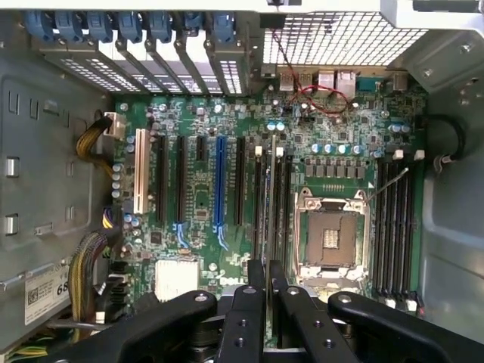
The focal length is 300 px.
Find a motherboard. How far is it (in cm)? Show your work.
Position in the image: (225, 181)
Edges: (113, 192), (421, 188)
Size in pixels = sqrt((421 - 113)^2 + (192 - 188)^2) = 308 px
Physical size: about 31.6 cm
Depth = focal length * physical size / size in pixels = 300 * 31.6 / 308 = 30.8 cm
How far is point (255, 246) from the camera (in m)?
0.308
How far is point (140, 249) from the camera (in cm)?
31.7
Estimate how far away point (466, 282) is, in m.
0.238
